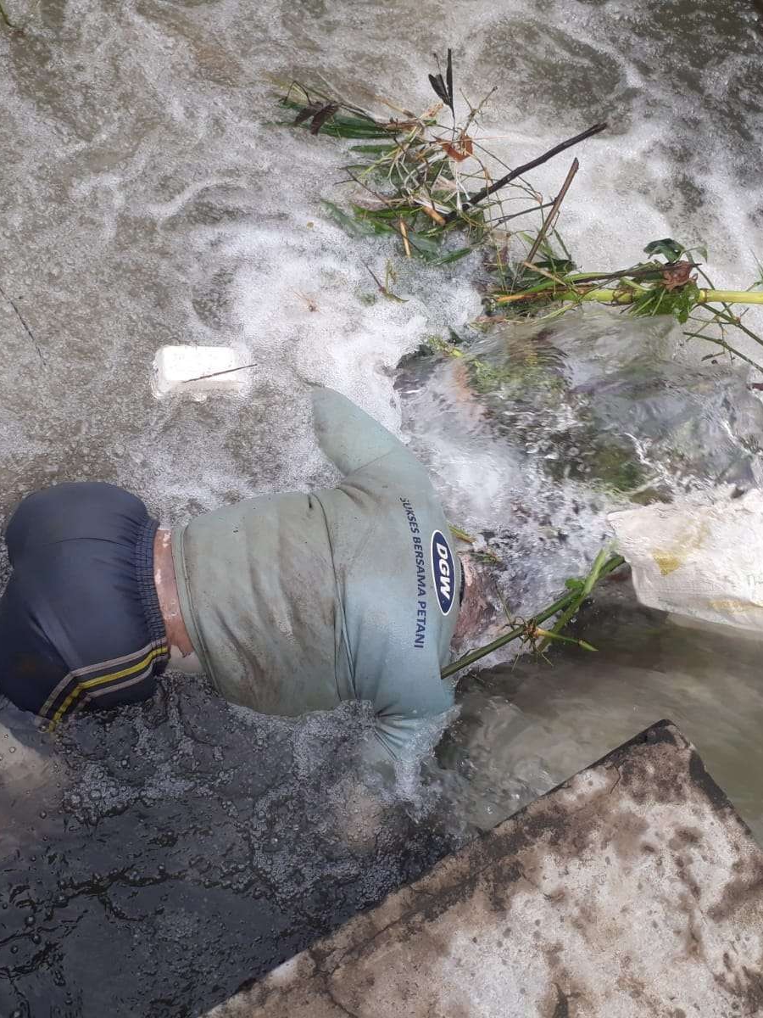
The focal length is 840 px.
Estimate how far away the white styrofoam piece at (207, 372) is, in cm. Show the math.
Edge pixels: (152, 363), (250, 366)
Actual size ≈ 35.6 cm
Size in the image = sqrt((250 - 152)^2 + (366 - 363)^2) = 98 px
Depth = focal length * actual size / size in the image = 840 * 35.6 / 98 = 305.1 cm
